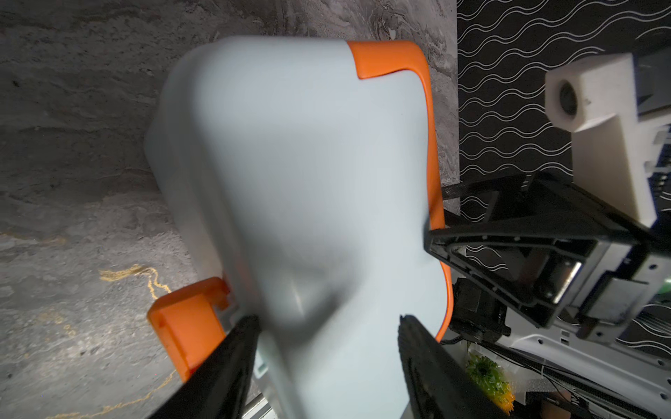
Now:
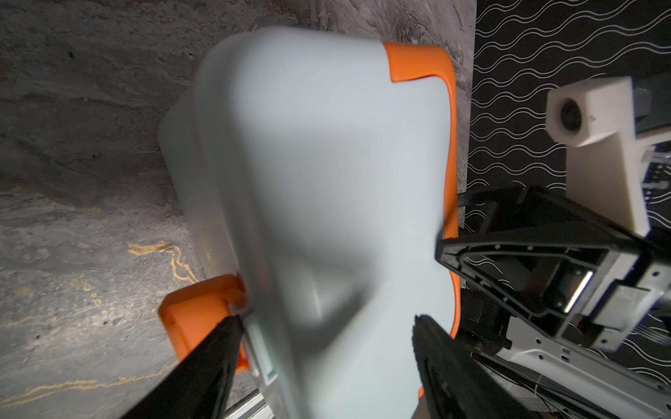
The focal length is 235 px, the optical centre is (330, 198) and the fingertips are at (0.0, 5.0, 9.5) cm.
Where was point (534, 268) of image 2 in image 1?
[527, 258]
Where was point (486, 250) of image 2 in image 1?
[474, 240]
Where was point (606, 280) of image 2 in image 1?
[597, 272]
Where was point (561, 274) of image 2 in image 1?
[553, 265]
